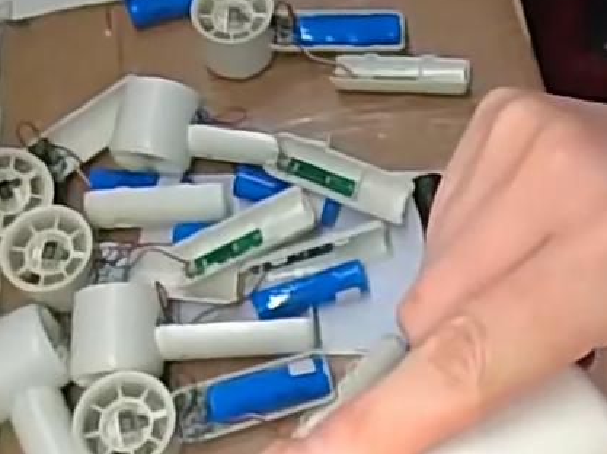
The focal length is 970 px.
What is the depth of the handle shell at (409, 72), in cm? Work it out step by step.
Endpoints: (332, 73), (472, 77)
Physical size ≈ 10.0 cm
Apparent size = √((472 - 332)² + (77 - 73)²) = 140 px
Distance from the camera = focal length × physical size / apparent size = 970 × 10.0 / 140 = 69.3 cm
